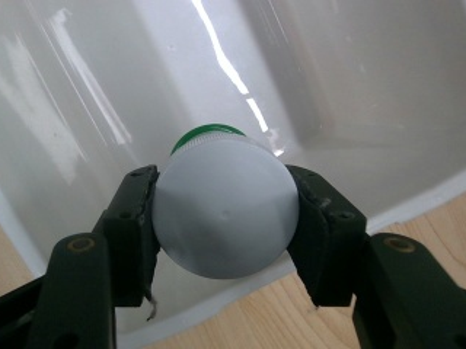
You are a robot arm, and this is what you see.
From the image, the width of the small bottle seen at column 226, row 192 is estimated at 3.9cm.
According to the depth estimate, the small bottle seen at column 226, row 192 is 8.4cm from the camera.
